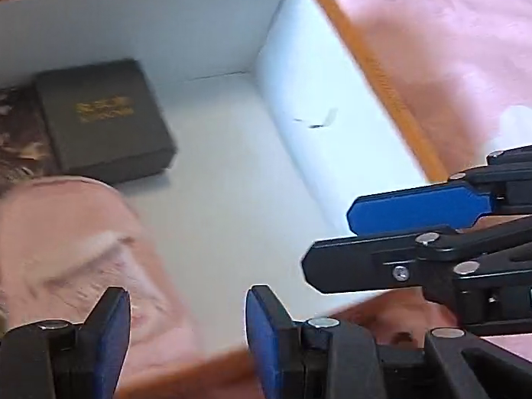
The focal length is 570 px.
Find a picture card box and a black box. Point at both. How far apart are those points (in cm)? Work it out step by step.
Picture card box: at (1, 143), depth ≈ 32.3 cm
Black box: at (109, 120), depth ≈ 34.1 cm
Gap across the image ≈ 6.4 cm
Depth gap = 34.1 - 32.3 = 1.8 cm
Total distance = √(gap across the image² + depth gap²) = √(6.4² + 1.8²) = 6.6 cm
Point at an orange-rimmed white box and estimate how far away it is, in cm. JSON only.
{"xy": [354, 52], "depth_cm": 32.9}
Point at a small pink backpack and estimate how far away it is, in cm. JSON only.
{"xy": [79, 251], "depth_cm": 26.2}
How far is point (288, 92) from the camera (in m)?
0.398
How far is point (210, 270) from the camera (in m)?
0.344
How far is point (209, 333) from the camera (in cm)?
32.2
